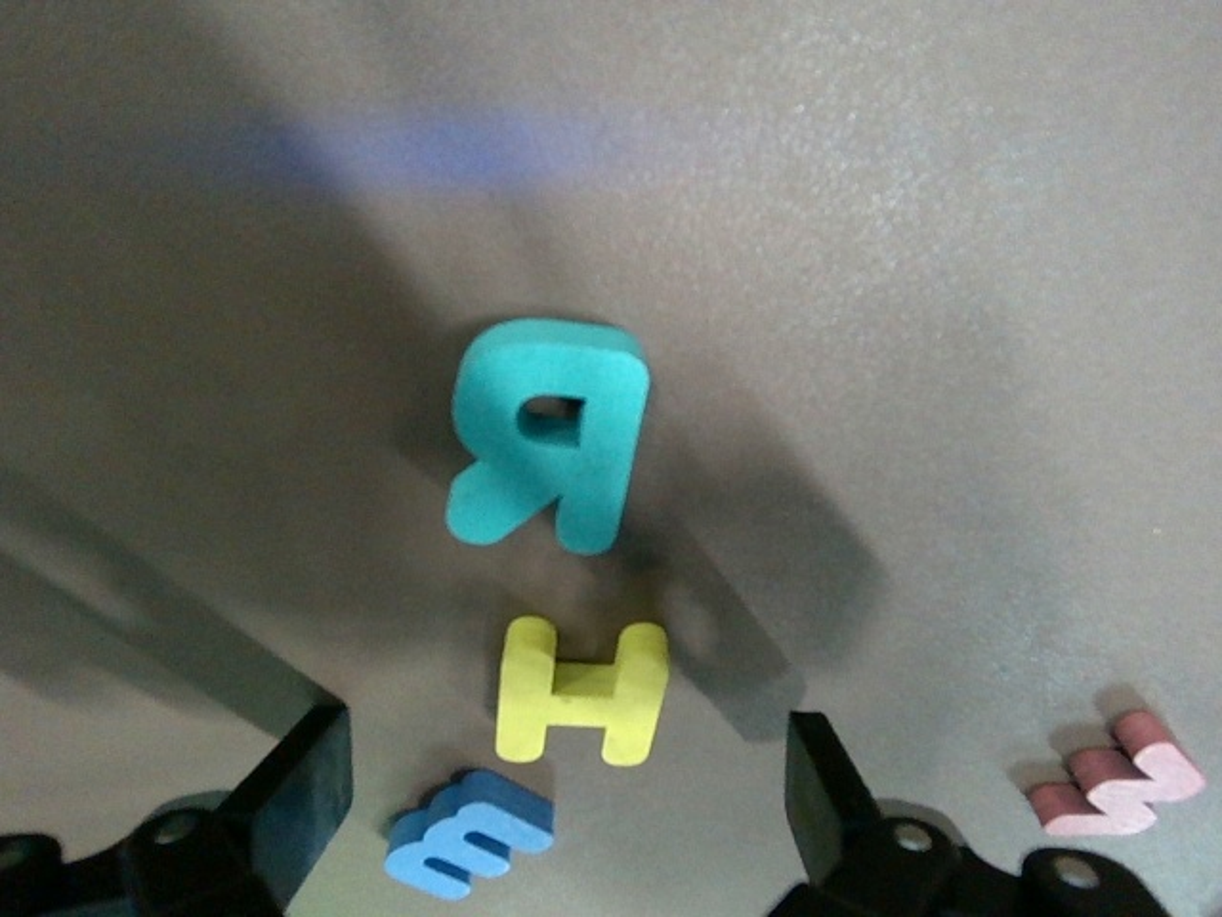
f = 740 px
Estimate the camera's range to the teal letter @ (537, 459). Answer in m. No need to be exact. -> 0.10
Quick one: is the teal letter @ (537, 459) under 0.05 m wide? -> yes
